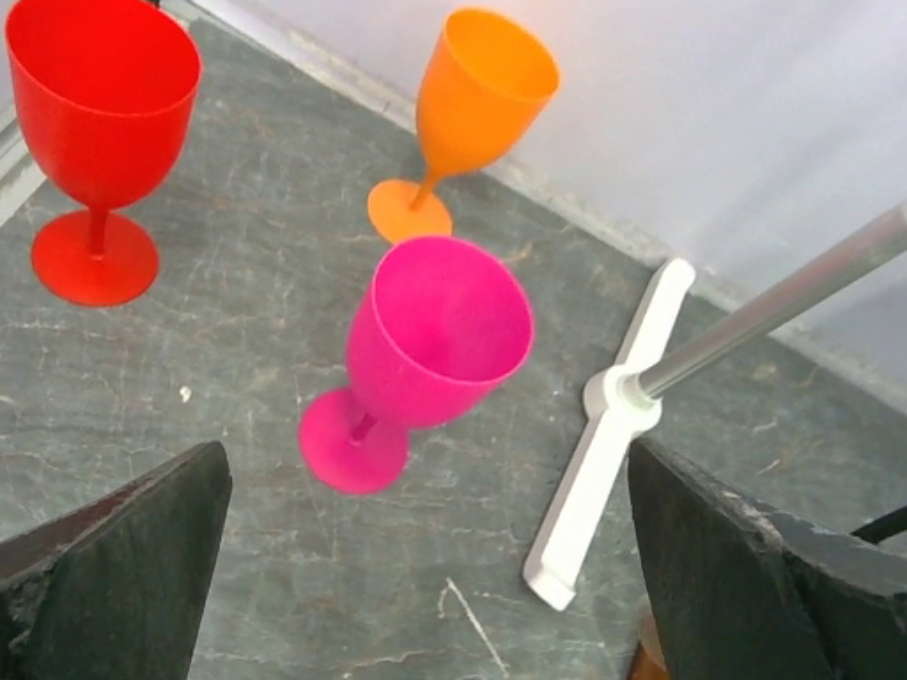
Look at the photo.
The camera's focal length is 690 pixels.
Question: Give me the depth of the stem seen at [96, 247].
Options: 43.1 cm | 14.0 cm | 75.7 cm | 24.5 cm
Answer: 43.1 cm

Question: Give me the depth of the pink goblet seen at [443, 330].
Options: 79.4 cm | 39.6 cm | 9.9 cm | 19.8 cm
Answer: 39.6 cm

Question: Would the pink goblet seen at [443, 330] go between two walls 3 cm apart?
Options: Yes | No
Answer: No

